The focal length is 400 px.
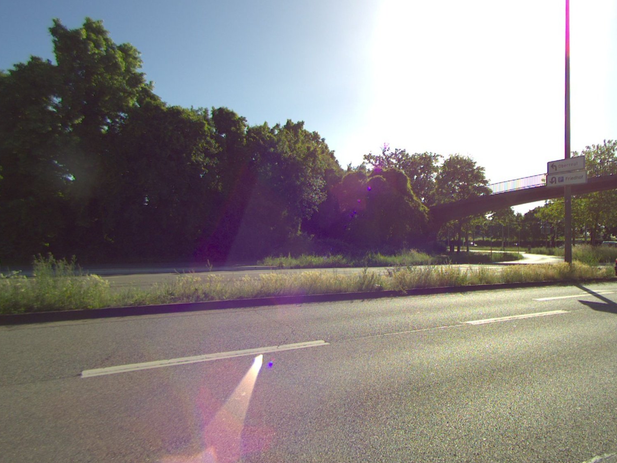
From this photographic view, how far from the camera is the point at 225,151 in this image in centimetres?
3283

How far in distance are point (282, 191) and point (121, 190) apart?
423 inches

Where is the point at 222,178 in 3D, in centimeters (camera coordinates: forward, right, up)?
(3061, -637, 383)

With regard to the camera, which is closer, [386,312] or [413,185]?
[386,312]

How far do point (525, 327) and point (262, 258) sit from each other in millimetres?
23292

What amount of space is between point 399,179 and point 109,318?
31.8m

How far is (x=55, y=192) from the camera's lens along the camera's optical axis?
23.2 meters

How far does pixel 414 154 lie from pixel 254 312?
5049 cm

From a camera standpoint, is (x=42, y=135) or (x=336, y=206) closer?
(x=42, y=135)

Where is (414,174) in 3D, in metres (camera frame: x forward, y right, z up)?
(56.72, 15.25, 7.87)

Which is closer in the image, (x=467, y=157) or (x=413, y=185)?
(x=467, y=157)

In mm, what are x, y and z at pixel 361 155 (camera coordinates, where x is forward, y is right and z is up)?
(62138, 8304, 11229)

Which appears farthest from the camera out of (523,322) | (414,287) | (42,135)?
(42,135)

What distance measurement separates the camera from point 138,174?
2433 cm

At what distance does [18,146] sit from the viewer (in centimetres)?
2297

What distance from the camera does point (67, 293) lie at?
7.97 m

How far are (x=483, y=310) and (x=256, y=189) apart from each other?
23.4 metres

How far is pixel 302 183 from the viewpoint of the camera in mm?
29978

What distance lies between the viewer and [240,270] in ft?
70.6

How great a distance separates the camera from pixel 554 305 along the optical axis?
9.24 metres

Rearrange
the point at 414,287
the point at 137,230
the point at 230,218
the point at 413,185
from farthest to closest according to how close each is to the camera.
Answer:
the point at 413,185, the point at 230,218, the point at 137,230, the point at 414,287

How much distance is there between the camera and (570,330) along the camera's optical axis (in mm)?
6632

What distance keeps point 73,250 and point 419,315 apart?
23.5 metres
